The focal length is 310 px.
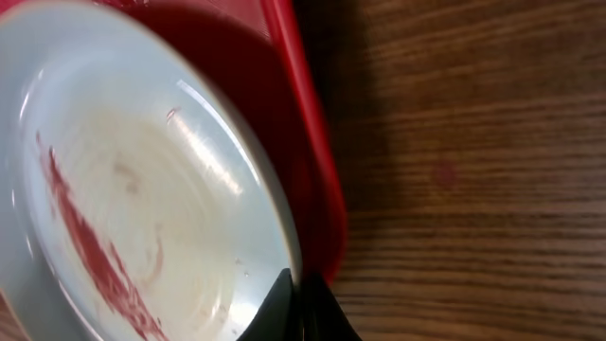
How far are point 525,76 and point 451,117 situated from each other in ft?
0.06

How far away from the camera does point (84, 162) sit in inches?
5.46

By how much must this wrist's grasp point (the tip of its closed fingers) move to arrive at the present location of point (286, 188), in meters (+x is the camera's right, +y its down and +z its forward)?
(-0.005, -0.028, 0.013)

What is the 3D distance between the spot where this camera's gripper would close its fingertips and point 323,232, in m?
0.02

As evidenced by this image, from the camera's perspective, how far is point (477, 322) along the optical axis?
10.1 cm

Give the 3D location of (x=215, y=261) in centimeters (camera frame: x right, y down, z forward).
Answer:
(-3.4, 3.7, 12.3)

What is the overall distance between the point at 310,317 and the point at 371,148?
2.02 inches

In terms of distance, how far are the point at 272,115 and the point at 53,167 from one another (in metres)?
0.12

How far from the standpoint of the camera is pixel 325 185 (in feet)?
0.33

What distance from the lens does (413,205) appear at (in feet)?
0.31

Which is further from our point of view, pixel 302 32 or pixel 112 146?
pixel 112 146

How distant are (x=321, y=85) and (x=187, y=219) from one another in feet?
0.24

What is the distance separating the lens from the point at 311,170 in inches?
4.06

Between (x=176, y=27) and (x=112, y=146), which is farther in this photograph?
(x=112, y=146)

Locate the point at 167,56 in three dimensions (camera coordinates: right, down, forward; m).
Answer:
(-0.044, -0.037, 0.101)

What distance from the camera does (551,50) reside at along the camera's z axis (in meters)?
0.07

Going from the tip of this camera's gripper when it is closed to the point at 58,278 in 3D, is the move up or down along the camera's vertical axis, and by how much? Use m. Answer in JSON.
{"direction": "down", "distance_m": 0.029}

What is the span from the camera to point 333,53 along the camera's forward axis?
0.290 feet

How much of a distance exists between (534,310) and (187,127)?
0.413 feet

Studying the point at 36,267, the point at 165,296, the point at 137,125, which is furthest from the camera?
the point at 36,267

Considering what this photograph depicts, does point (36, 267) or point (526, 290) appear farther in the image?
point (36, 267)

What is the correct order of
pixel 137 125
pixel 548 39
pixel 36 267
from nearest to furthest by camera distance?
pixel 548 39, pixel 137 125, pixel 36 267

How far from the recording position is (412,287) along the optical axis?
0.347 ft

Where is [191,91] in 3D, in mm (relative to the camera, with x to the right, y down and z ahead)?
(-36, -26, 103)

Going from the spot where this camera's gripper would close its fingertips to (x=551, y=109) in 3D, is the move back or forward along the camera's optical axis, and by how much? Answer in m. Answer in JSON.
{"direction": "back", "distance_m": 0.022}

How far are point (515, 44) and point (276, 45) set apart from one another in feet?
0.21

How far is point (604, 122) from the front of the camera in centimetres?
7.0
